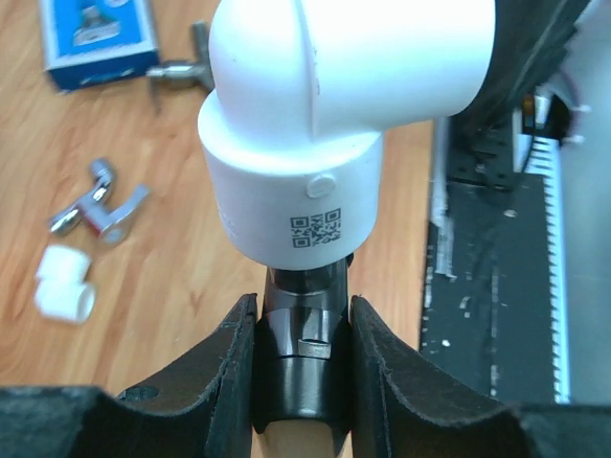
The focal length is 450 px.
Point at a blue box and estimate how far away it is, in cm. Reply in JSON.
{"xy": [99, 33], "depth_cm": 48.1}
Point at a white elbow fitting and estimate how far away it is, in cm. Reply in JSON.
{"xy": [336, 70], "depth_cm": 7.8}
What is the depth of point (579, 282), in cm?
42.3
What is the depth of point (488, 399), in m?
0.074
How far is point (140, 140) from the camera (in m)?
0.468
